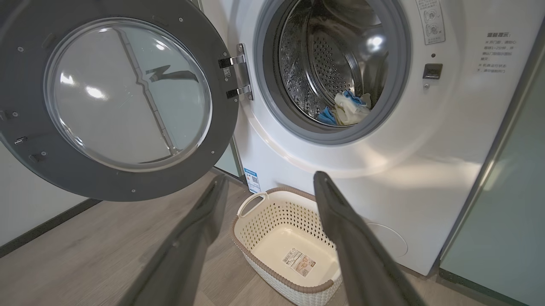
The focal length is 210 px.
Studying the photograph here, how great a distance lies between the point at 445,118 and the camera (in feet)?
0.966

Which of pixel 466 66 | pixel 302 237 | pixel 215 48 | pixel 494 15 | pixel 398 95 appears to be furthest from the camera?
pixel 302 237

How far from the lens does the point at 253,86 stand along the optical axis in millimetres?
543

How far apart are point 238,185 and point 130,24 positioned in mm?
684

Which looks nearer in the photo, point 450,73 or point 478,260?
point 450,73

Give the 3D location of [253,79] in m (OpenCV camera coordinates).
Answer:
(-0.044, -0.186, 0.527)

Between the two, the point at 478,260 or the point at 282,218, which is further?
the point at 282,218

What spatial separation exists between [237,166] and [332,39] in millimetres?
559

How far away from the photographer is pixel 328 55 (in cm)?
72.5

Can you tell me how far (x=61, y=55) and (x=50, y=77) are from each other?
0.133 ft

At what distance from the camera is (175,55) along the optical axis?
0.420 meters

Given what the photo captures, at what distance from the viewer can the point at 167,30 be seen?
1.298ft

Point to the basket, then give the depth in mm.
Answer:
(255, 229), 614 mm

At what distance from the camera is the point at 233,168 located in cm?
81.6

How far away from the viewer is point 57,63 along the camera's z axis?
0.319 metres

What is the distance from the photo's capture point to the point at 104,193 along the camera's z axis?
0.425m

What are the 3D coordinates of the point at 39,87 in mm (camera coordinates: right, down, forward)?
(-367, -104, 311)

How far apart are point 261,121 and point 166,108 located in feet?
0.796
